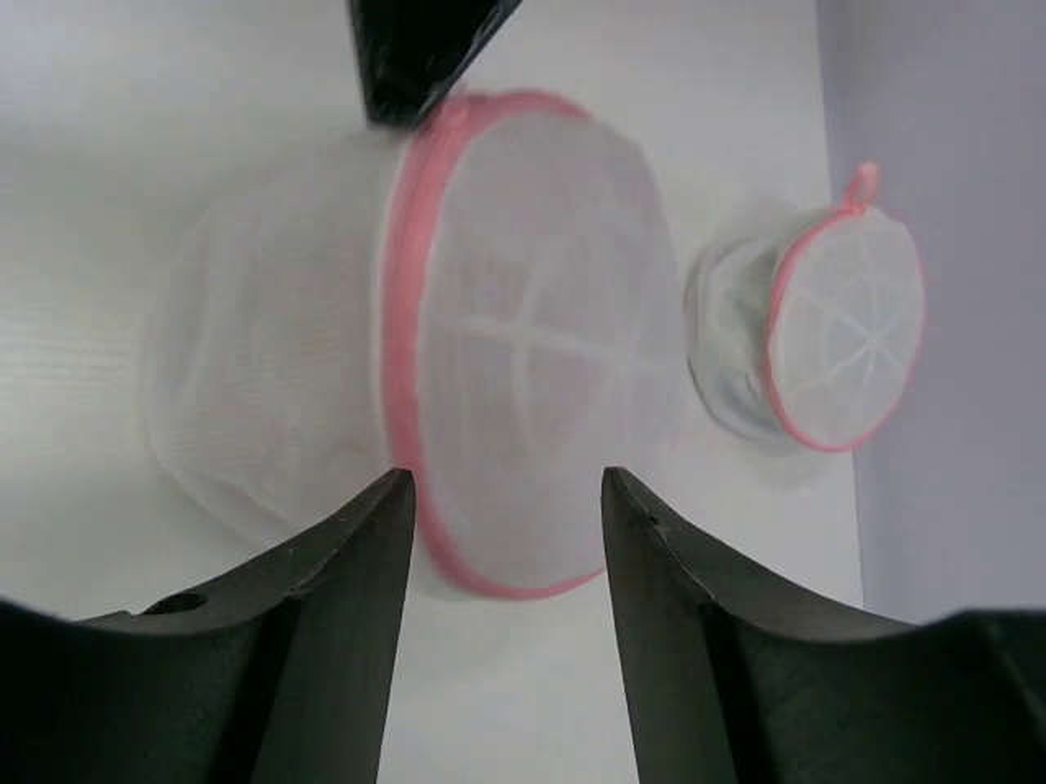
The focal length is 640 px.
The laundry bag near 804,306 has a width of 7.0 in.
